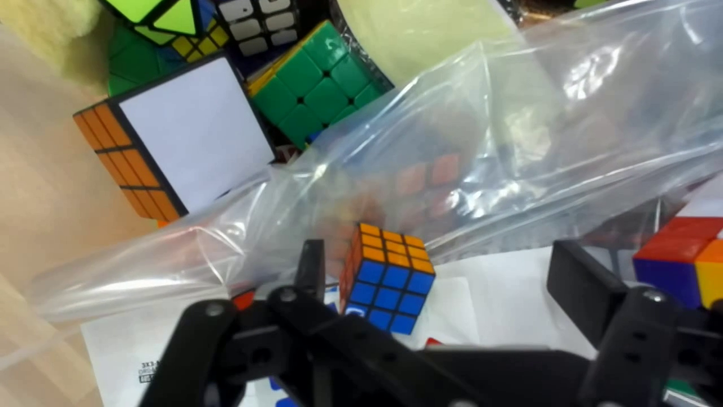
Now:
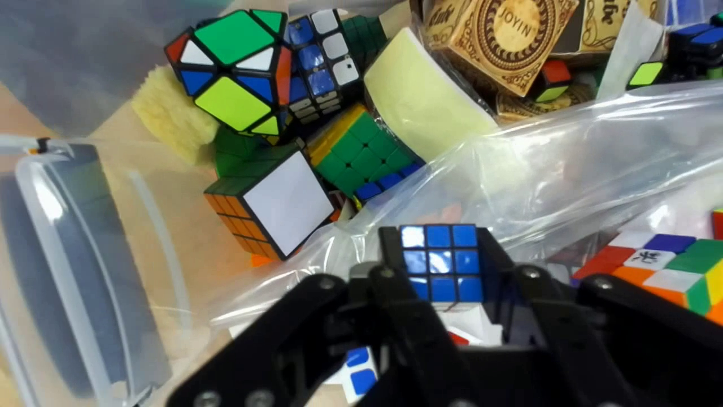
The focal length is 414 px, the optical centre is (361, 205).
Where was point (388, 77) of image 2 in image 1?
out of view
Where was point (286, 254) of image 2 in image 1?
[188, 208]
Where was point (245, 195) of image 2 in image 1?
[123, 104]
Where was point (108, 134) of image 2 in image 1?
out of view
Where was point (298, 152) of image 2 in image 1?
[224, 62]
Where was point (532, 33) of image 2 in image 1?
out of view
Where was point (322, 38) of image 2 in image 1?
out of view
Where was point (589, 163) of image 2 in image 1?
[649, 96]
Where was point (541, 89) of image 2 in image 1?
out of view
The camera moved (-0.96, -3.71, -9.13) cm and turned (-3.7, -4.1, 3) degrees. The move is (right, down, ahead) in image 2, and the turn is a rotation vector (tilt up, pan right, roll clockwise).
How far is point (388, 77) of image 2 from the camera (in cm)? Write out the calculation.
Match in image 1: out of view, so can't triangulate
Depth ~ 26.5 cm
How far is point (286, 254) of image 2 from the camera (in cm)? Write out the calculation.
Match in image 1: (188, 208)
Lens distortion: small
With the camera's turn undone = (188, 208) rotated by (3.7, 4.1, -3) degrees = (221, 190)
Parallax in x = 221 - 286 = -65 px
Pixels from centre = 221 - 361 = -140 px
Depth = (focal length * move right - pixels from centre * move ahead) / parallax = (414 * (-0.96) - (-140) * (-9.13)) / (-65) = (-397.44 - 1278.2) / (-65) = -1675.64 / (-65) = 25.8 cm
